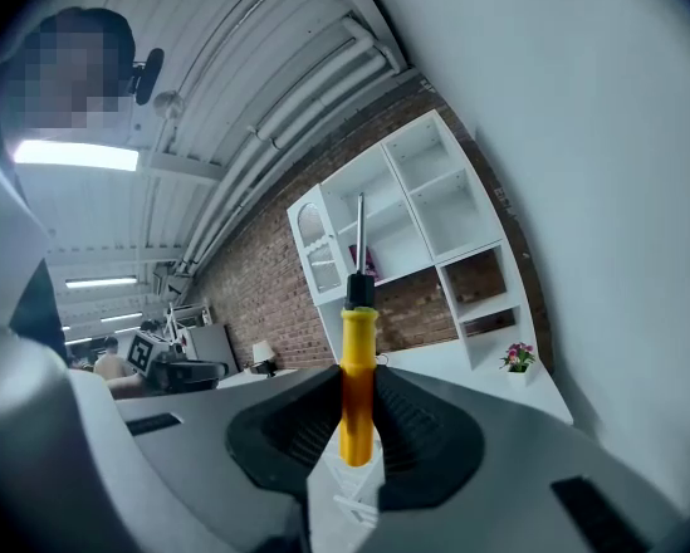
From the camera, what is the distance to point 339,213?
1117 millimetres

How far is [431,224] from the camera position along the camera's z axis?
93.5 cm

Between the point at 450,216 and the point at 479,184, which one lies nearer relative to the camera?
the point at 479,184

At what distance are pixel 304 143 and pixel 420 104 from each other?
994 millimetres

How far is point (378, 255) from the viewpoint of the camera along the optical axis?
1141 millimetres

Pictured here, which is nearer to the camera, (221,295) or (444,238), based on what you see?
(444,238)

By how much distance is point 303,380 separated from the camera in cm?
8.8

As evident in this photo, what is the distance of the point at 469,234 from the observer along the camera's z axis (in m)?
0.83

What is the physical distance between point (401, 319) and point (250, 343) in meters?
2.07

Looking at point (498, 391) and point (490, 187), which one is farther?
point (490, 187)

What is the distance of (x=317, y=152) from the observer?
1.46 m

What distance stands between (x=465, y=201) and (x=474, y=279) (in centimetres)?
42.7

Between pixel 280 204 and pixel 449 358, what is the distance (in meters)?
1.86

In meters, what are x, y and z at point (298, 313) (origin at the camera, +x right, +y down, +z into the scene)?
(-0.432, 0.341, 1.719)

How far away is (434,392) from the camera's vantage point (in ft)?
0.22

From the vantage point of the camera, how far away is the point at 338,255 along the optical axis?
39.06 inches

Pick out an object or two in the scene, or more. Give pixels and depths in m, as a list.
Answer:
- screwdriver [356,378]: 0.095 m

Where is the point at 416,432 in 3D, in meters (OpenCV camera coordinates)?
(0.030, 0.069, 0.065)
